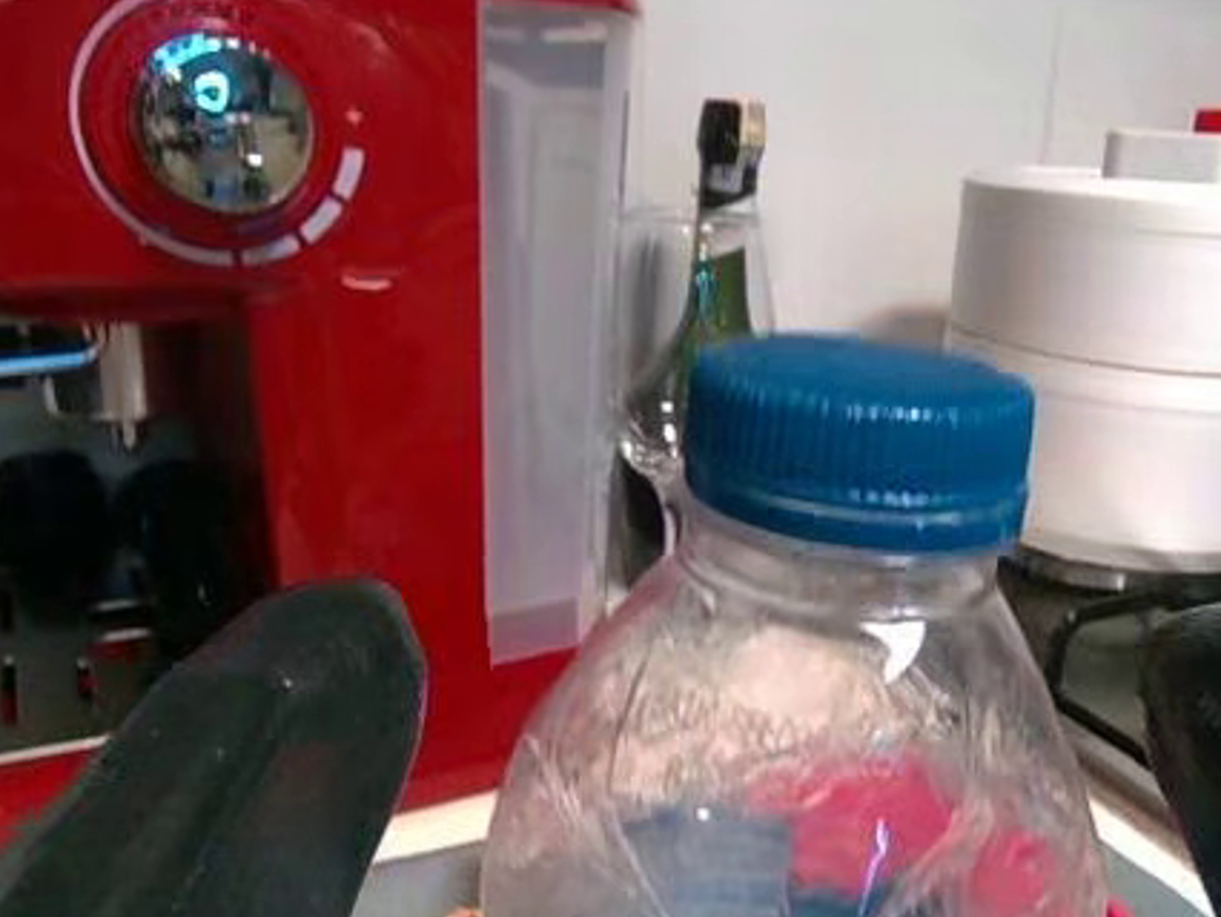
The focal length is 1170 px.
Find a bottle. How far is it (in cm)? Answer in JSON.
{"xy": [795, 889], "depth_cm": 10.3}
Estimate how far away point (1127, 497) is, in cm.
49.6
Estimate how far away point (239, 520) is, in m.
0.385
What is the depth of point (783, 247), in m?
0.657
